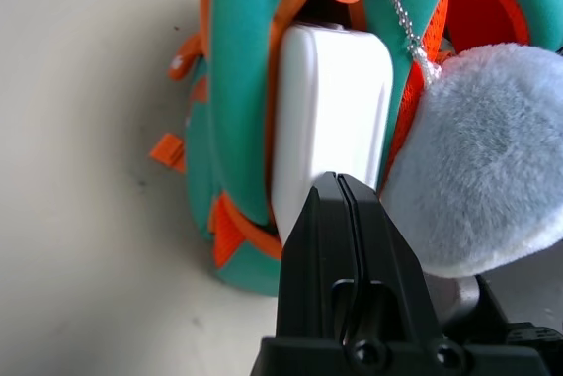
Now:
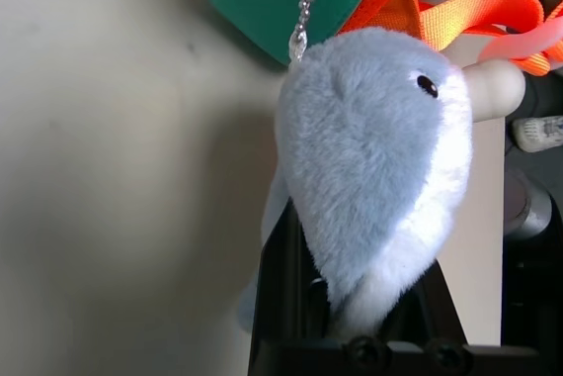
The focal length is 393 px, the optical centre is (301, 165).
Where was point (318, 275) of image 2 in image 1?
on the gripper
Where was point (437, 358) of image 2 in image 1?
on the gripper
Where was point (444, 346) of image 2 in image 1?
on the gripper
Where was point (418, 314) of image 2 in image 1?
on the gripper
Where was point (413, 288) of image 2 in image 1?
on the gripper
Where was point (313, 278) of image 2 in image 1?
on the gripper
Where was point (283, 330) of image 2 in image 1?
on the gripper
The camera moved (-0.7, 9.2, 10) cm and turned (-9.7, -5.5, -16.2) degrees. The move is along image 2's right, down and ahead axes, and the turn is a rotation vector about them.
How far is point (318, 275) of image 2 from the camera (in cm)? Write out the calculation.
Match in image 1: it moves with the camera, so can't triangulate
Depth ≈ 8.9 cm
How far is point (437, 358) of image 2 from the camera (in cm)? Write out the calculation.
Match in image 1: it moves with the camera, so can't triangulate
Depth ≈ 6.2 cm
